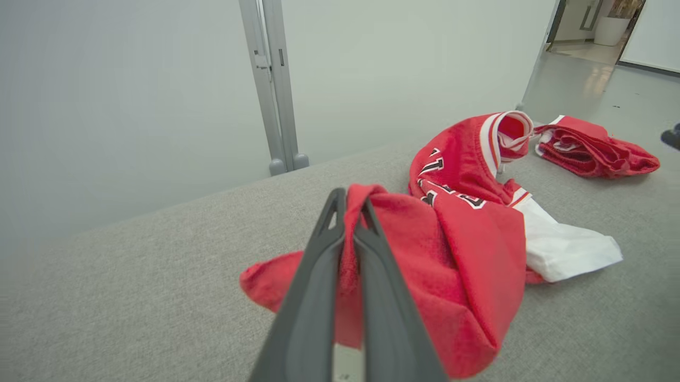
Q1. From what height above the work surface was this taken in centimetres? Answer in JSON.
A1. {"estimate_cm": 21.4}

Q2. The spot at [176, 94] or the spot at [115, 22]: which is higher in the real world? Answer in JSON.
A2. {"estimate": "spot at [115, 22]"}

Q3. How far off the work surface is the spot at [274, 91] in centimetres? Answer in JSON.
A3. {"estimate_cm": 3.3}

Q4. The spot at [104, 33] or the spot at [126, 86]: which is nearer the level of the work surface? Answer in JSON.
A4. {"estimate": "spot at [126, 86]"}

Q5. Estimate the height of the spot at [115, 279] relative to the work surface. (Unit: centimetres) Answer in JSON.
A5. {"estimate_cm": 0.0}

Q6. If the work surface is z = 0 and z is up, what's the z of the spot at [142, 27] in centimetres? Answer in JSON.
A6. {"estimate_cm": 18.0}

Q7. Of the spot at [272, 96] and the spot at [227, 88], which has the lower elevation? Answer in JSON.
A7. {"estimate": "spot at [272, 96]"}

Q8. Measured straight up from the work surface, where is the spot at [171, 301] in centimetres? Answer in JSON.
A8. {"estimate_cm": 0.0}

